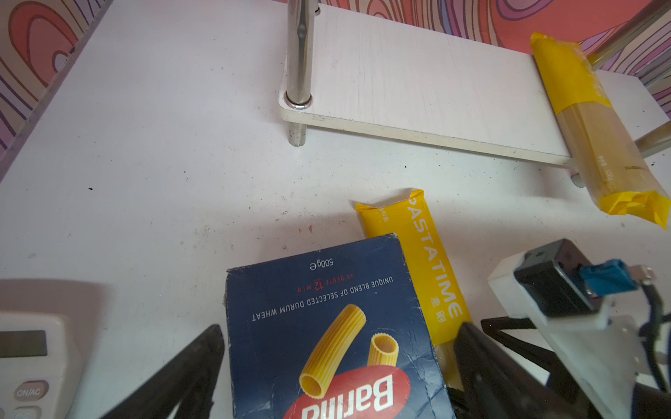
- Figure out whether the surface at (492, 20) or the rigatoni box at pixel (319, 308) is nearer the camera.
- the rigatoni box at pixel (319, 308)
